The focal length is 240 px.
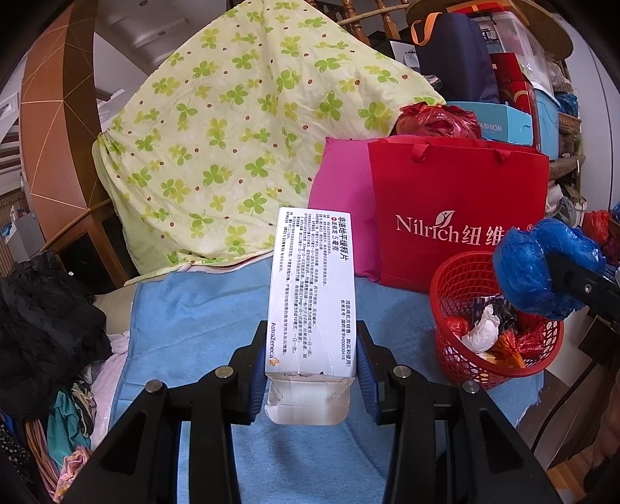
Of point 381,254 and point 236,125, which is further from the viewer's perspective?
point 236,125

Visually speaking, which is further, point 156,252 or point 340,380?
point 156,252

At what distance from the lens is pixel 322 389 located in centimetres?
10.2

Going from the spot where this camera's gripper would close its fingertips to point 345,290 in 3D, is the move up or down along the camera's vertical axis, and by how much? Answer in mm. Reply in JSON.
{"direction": "up", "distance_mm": 22}

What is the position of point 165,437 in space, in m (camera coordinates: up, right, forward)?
(-0.051, -0.043, 0.047)

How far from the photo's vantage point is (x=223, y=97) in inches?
32.34

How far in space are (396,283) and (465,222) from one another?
22.9 cm

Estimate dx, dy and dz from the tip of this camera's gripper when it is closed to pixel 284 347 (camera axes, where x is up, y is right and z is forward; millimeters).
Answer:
(0, -10, -34)

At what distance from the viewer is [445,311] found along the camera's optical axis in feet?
1.24

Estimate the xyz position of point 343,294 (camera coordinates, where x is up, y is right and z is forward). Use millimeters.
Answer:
(-14, 17, 116)

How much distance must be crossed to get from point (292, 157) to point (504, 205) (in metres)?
0.82

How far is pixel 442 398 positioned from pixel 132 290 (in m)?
1.00

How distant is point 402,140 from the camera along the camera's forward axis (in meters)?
0.41

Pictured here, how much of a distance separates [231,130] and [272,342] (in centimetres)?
106.8

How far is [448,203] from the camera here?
0.33 metres

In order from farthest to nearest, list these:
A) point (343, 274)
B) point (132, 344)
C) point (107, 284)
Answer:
point (107, 284) > point (132, 344) > point (343, 274)

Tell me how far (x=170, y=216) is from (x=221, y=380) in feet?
3.28

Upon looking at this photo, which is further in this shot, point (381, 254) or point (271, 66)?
point (271, 66)

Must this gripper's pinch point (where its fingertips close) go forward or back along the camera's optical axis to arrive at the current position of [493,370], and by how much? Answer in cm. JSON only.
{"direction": "forward", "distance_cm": 5.7}

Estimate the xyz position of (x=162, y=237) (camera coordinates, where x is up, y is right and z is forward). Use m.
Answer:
(0.136, -0.691, 0.960)

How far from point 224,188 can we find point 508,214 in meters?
1.01

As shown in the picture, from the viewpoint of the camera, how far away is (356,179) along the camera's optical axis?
21.43 inches

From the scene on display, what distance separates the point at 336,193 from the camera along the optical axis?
0.60 m

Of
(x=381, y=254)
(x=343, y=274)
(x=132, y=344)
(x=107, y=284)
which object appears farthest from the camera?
(x=107, y=284)

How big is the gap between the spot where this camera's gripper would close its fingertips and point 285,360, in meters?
0.04

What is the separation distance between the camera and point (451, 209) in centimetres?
33.6

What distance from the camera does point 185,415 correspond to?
63mm
